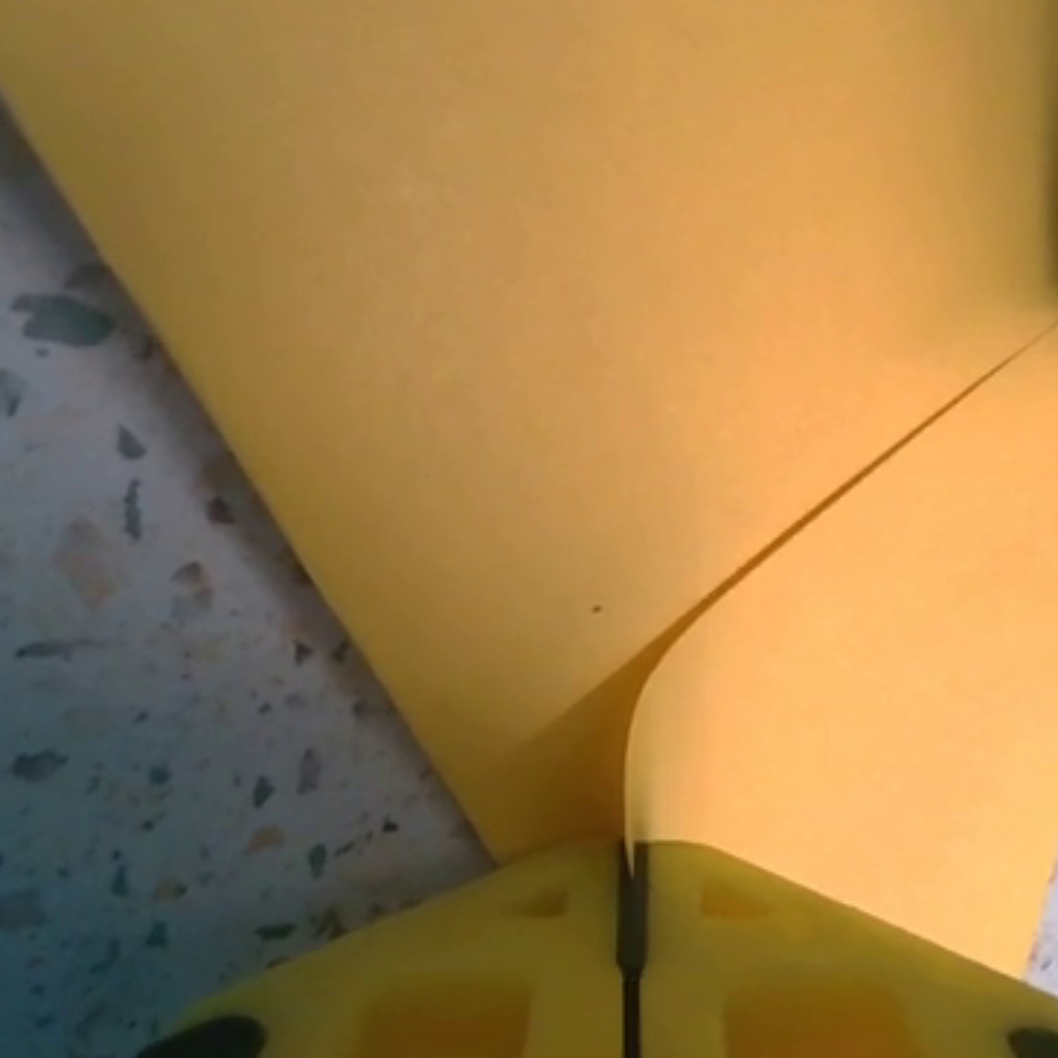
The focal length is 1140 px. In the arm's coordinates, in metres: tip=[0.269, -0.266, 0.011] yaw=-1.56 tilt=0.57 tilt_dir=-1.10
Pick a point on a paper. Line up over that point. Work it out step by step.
Paper: at (571, 164)
Spot straight below the gripper: (623, 887)
Gap right in the picture: about -0.005 m
Gap up in the picture: about 0.058 m
Picture right, in the arm's axes = (cos(yaw), sin(yaw)) = (cos(-1.56), sin(-1.56)) = (0.011, -1.000)
Picture up, in the arm's axes = (-sin(yaw), cos(yaw)) = (1.000, 0.011)
Move = gap right * picture right + gap up * picture up = -0.005 * (0.011, -1.000) + 0.058 * (1.000, 0.011) = (0.058, 0.006) m
Target = tip + move = (0.269, -0.266) + (0.058, 0.006) = (0.327, -0.260) m
Length of the move = sqrt(0.058^2 + 0.006^2) = 0.058 m
Lined up before moving (within 0.02 m)? 0.058 >= 0.02, so no
